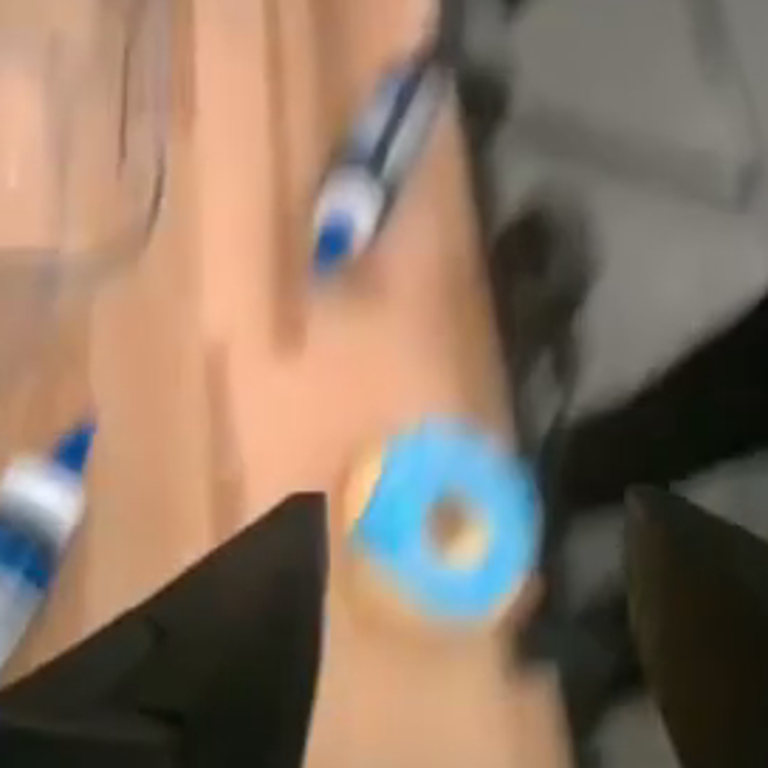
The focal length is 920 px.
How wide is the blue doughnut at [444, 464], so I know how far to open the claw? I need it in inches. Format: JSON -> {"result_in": 2.9}
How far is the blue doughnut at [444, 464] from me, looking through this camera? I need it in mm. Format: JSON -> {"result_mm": 367}
